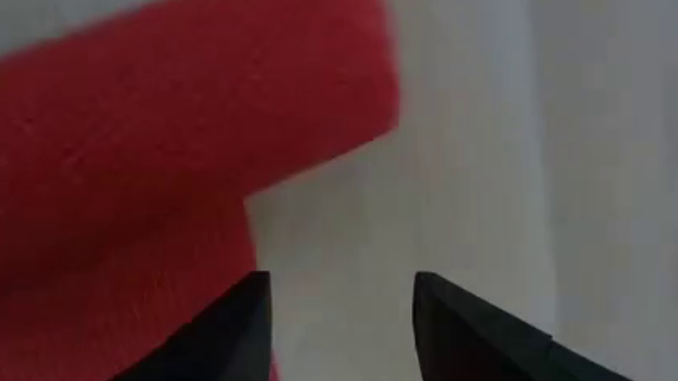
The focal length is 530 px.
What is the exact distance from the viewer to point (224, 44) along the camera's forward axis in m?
0.09

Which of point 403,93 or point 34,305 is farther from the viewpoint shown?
point 403,93

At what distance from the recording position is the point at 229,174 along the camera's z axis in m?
0.10

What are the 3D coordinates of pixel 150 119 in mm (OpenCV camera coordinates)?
(-33, -13, 90)

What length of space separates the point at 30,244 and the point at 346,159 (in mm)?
75

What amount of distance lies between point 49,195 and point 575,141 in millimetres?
137

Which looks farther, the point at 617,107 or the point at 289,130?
the point at 617,107

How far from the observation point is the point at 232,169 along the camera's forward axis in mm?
99

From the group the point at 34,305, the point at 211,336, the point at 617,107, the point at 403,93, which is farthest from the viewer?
the point at 617,107

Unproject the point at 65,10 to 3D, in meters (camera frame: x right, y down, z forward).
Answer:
(-0.059, -0.039, 0.109)

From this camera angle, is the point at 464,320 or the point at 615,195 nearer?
the point at 464,320

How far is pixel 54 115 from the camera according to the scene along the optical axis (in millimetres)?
86

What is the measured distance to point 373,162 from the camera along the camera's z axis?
0.14 meters

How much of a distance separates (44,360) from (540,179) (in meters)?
0.13

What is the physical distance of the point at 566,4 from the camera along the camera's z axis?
0.479ft

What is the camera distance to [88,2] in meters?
0.11

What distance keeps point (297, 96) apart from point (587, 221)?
10.7 cm

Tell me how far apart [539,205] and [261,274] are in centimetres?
9.2

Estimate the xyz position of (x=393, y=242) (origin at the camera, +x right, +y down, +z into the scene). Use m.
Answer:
(0.014, 0.014, 0.144)

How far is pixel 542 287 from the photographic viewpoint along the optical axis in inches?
6.40

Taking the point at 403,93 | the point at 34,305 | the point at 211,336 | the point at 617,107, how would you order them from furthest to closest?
the point at 617,107 → the point at 403,93 → the point at 34,305 → the point at 211,336

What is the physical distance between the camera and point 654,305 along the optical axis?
0.18m

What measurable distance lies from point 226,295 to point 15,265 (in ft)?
0.12
